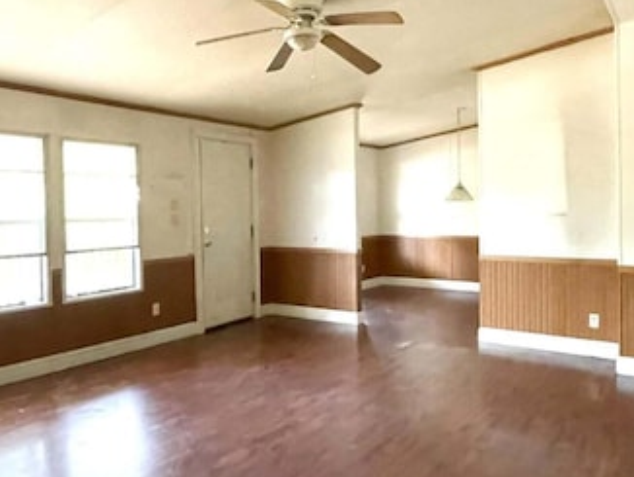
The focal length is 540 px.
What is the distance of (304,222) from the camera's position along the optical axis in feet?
22.8

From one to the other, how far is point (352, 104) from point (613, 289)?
3.40 m

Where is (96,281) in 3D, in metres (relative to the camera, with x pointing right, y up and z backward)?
(-2.13, -0.40, -5.29)

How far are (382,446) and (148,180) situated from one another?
3753mm

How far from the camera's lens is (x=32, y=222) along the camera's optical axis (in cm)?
476

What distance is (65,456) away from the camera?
3161mm

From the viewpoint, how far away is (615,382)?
416 cm

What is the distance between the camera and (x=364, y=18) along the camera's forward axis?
9.59 ft

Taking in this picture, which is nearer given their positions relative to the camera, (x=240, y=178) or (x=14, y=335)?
(x=14, y=335)

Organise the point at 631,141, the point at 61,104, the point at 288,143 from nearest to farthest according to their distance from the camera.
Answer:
the point at 631,141 < the point at 61,104 < the point at 288,143

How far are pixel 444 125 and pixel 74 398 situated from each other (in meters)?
6.44

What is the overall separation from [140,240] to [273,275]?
214cm

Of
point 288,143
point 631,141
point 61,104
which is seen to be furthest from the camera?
point 288,143

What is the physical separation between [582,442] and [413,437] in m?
0.96

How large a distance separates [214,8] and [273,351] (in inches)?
130

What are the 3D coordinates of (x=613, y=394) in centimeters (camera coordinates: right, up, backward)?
(214, -111, -391)

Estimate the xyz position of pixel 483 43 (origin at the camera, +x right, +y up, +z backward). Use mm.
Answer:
(1464, 1717, -4652)

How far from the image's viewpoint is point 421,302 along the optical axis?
795 centimetres

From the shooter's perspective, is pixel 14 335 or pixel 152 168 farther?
pixel 152 168

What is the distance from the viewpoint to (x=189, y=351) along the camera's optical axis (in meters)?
5.50

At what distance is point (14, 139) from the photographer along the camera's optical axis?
15.2 feet

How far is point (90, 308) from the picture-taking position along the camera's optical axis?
5161 millimetres
